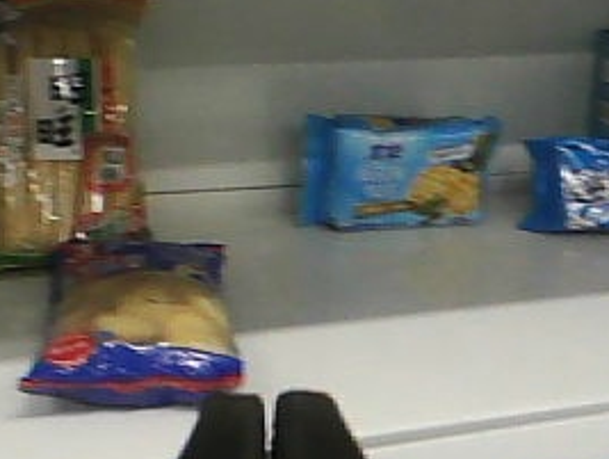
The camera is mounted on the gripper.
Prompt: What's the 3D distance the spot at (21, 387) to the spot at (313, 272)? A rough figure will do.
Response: 270 mm

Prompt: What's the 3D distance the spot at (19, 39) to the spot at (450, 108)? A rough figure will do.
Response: 374 mm

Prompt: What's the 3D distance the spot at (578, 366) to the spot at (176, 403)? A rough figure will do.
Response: 241 mm

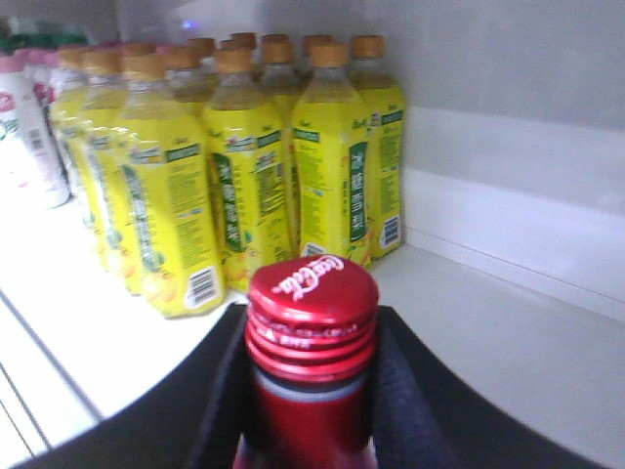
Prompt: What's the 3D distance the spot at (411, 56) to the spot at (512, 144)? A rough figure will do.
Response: 123 mm

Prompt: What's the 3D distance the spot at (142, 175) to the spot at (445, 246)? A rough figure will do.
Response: 309 mm

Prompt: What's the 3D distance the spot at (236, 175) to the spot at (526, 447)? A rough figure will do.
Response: 347 mm

